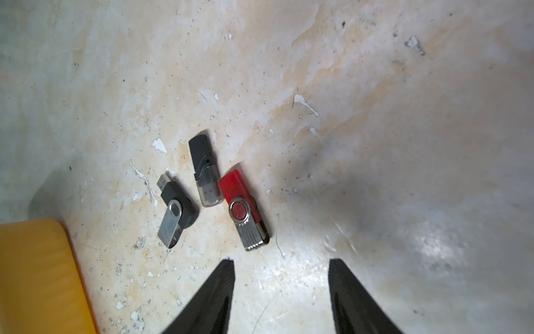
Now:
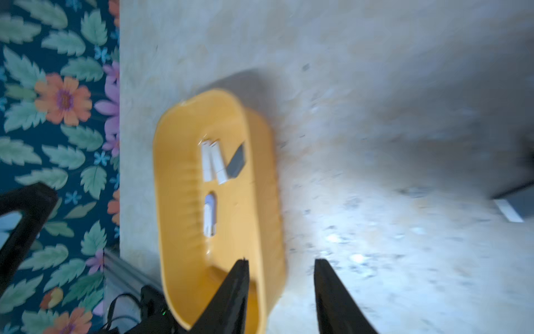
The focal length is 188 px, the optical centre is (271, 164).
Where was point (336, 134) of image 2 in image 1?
[93, 217]
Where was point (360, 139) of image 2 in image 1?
[104, 216]
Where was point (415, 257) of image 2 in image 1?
[151, 298]
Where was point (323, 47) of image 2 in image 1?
[71, 153]
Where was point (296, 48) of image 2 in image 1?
[60, 159]
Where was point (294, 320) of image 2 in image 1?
out of view
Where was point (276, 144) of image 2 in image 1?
[69, 238]
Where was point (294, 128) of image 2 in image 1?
[74, 221]
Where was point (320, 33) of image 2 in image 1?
[67, 144]
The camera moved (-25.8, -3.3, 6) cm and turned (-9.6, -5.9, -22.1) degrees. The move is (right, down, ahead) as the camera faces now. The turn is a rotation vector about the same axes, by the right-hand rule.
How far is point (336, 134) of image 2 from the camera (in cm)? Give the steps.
Same point in image 1: (93, 217)
Lens distortion: small
Without the rotation = (93, 217) rotated by (9.6, 5.9, 22.1) degrees = (126, 122)
Parallax in x = 126 − 336 = -210 px
Pixels from centre = 126 − 271 = -145 px
Depth = (focal length × move right − pixels from centre × move ahead) / parallax = (188 × (-25.8) − (-145) × 6) / (-210) = (-4850.4 − (-870)) / (-210) = -3980.4 / (-210) = 19.0 cm
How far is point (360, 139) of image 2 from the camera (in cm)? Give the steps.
Same point in image 1: (104, 216)
Lens distortion: small
Without the rotation = (104, 216) rotated by (9.6, 5.9, 22.1) degrees = (135, 124)
Parallax in x = 135 − 360 = -225 px
Pixels from centre = 135 − 271 = -136 px
Depth = (focal length × move right − pixels from centre × move ahead) / parallax = (188 × (-25.8) − (-136) × 6) / (-225) = (-4850.4 − (-816)) / (-225) = -4034.4 / (-225) = 17.9 cm
